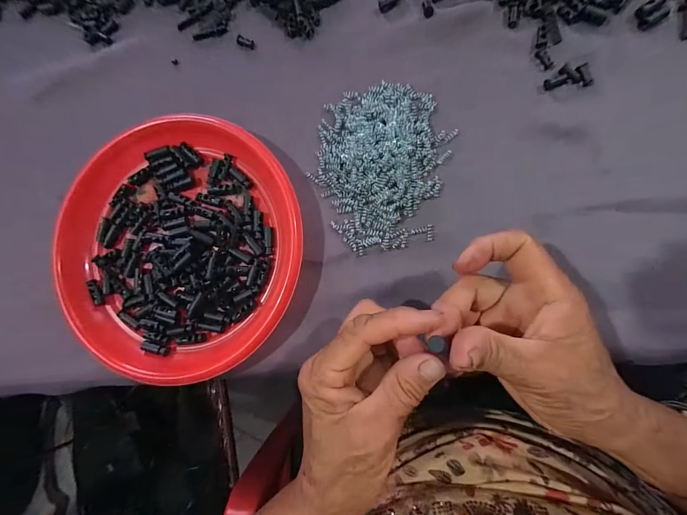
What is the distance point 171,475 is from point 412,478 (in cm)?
37.8

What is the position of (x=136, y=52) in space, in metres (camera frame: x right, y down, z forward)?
(-0.210, -0.207, 0.311)

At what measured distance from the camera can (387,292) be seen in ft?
0.85

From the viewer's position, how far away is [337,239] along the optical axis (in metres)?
0.27

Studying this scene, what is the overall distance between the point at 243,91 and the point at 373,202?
16.4 cm

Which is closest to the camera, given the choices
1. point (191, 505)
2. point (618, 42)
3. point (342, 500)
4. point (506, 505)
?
point (342, 500)

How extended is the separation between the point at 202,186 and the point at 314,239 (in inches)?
4.65

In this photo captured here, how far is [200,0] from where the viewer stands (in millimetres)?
305

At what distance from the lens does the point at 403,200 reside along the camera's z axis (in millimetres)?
259

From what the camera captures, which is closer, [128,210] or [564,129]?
[564,129]

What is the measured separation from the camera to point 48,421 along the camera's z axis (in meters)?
0.55

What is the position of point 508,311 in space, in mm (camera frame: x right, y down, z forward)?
(103, 34, 191)

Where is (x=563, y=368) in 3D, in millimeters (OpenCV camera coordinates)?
(112, 57, 156)

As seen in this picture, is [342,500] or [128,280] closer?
[342,500]

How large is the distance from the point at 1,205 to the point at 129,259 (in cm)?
37.8

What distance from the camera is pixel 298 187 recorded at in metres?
0.28

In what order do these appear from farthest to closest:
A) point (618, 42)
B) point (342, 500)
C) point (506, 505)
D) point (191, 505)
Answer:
point (191, 505), point (618, 42), point (506, 505), point (342, 500)

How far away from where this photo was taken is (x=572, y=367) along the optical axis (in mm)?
157

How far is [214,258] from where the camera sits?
0.879 feet

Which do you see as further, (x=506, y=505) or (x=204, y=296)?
(x=204, y=296)

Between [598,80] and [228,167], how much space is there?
1.044 ft

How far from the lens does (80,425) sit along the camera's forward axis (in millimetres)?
444

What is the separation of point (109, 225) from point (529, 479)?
414 mm
